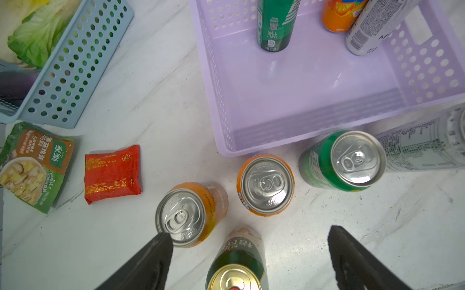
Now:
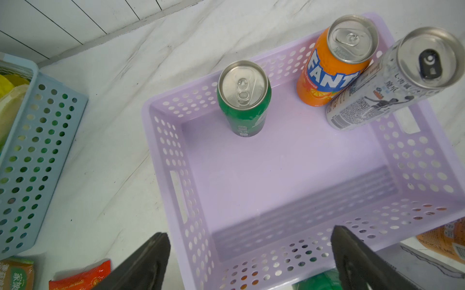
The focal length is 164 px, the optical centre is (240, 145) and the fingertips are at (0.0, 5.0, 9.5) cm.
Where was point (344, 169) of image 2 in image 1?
[358, 88]
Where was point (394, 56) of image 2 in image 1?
out of view
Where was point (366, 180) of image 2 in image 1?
[378, 98]
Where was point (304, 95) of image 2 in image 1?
[328, 17]
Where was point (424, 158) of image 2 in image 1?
[434, 62]
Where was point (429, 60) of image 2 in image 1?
out of view
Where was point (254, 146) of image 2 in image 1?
[278, 62]
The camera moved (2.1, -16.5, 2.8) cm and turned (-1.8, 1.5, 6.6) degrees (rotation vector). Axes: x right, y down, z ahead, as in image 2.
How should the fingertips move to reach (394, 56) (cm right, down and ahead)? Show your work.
In image 1: out of view, so can't triangulate
Estimated depth ≈ 14.0 cm
Right of the camera ≈ 13.3 cm
Down from the camera ≈ -7.1 cm
From the fingertips = (right, down, depth) − fingertips = (13.3, -7.1, 14.0) − (0.0, 5.0, 9.5) = (13.3, -12.1, 4.5) cm
Between the fingers? no
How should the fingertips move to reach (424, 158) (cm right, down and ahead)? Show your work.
In image 1: (434, 62)
Lens distortion: small
Corrected for the turn = (434, 62) rotated by (1.8, -1.5, -6.6) degrees = (417, 37)
Parallax in y = 37 − 158 = -121 px
Pixels from centre = 37 − 145 = -108 px
Depth = (focal length × move down − pixels from centre × move ahead) ÷ parallax = (164 × (-16.5) − (-108) × 2.8) ÷ (-121) = (-2706 − (-302.4)) ÷ (-121) = -2403.6 ÷ (-121) = 19.9 cm
Right of the camera ≈ 22.5 cm
Down from the camera ≈ 1.5 cm
From the fingertips = (right, down, depth) − fingertips = (22.5, 1.5, 19.9) − (0.0, 5.0, 9.5) = (22.5, -3.5, 10.4) cm
Between the fingers? no
